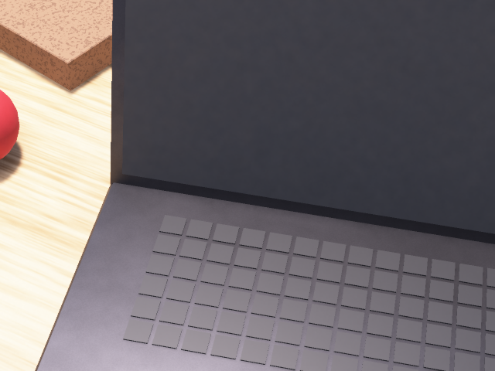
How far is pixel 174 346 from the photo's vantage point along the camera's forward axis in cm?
64.7

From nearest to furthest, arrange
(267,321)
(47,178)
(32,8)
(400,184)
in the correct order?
(267,321) → (400,184) → (47,178) → (32,8)

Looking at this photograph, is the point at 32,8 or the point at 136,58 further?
the point at 32,8

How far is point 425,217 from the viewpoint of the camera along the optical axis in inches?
28.32

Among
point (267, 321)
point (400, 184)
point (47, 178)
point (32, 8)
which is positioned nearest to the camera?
point (267, 321)

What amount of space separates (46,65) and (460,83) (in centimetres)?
35.4

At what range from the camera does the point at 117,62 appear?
2.295 ft

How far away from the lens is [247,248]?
709 millimetres

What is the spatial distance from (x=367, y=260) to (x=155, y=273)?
0.146 metres

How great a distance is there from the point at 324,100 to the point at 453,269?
146 millimetres

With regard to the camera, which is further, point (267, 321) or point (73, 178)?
point (73, 178)

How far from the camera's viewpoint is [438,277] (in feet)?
2.285

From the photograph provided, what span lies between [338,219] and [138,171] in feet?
0.488

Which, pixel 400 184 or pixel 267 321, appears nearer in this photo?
pixel 267 321

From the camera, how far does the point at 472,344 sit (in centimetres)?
65.7

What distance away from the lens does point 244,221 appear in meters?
0.727

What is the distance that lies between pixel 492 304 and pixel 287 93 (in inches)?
7.72

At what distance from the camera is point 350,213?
2.391ft

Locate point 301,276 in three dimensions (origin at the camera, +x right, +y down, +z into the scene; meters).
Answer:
(0.036, 0.062, 0.693)

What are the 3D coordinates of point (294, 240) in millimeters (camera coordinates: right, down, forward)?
(33, 39, 716)

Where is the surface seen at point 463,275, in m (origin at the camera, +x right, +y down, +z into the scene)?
(0.148, 0.062, 0.698)

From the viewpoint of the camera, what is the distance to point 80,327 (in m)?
0.656

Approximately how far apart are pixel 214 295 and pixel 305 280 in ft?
0.205
